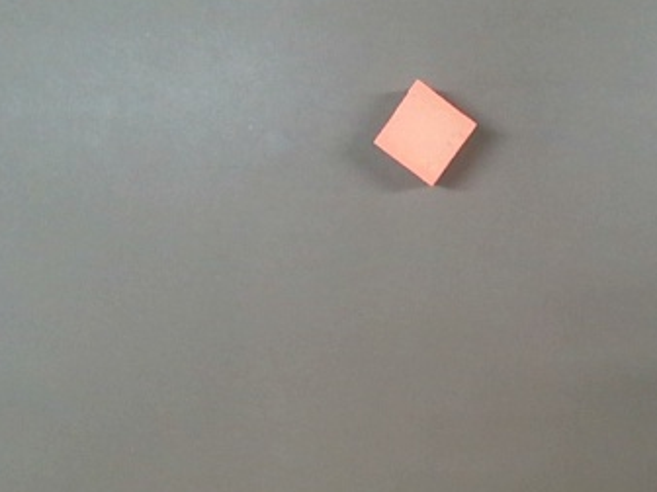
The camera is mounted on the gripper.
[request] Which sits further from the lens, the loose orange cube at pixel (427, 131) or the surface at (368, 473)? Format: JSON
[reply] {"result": "surface at (368, 473)"}
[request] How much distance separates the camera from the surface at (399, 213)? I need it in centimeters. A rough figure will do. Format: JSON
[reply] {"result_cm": 68}
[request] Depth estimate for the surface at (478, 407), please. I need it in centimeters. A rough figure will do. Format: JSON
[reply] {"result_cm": 69}
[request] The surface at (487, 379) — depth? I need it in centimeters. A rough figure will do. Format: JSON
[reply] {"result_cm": 68}
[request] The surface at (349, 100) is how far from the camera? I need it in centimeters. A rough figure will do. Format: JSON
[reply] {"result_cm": 67}
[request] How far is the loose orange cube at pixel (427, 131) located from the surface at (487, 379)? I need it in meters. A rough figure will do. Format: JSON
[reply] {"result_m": 0.24}
